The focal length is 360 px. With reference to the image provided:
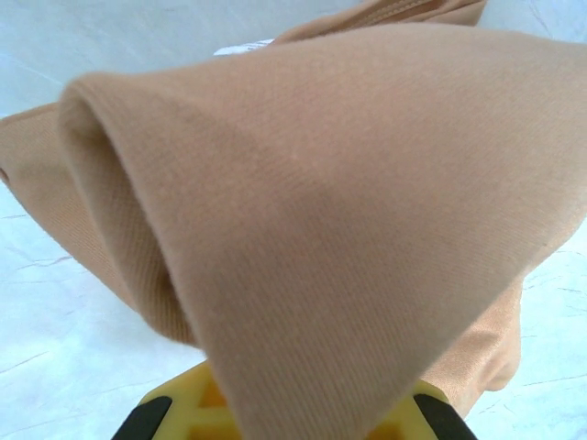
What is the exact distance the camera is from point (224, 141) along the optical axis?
66 mm

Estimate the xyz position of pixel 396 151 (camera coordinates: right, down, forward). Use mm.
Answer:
(23, -15, 78)

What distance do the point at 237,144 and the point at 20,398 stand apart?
223mm

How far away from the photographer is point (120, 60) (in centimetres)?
16.0

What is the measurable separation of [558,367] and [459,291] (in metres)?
0.236

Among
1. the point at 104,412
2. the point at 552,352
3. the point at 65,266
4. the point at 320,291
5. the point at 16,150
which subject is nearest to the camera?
the point at 320,291

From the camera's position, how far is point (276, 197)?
64 millimetres

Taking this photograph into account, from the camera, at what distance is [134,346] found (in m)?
0.198

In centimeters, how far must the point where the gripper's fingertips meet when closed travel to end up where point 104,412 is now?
17.5

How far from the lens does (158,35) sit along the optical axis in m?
0.159

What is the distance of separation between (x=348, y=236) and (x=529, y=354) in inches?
9.22

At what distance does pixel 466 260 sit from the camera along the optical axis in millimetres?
72

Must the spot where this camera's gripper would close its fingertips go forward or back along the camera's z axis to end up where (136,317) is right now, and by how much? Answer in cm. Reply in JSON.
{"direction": "forward", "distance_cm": 10.1}

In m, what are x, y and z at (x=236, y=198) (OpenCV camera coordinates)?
(-0.009, -0.004, 0.062)

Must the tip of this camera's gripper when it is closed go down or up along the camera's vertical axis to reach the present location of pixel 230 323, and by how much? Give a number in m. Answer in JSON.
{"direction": "up", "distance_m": 0.019}

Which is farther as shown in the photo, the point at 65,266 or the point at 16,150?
the point at 65,266

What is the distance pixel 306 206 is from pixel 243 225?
1.2 cm

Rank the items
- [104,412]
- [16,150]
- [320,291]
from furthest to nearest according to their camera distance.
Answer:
[104,412]
[16,150]
[320,291]

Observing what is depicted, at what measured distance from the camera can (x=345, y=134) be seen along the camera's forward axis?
7.6 cm

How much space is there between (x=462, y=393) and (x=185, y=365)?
0.541 feet

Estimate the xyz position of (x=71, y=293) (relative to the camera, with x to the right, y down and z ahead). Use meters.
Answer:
(-0.113, 0.038, 0.186)

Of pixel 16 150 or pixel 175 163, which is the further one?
pixel 16 150

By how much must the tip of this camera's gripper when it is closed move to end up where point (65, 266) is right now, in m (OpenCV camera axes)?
(-0.114, -0.012, 0.089)

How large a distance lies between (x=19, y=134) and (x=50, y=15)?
2.08 inches

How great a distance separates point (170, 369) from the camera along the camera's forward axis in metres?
0.204

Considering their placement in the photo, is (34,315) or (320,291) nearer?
(320,291)

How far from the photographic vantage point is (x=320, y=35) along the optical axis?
162mm
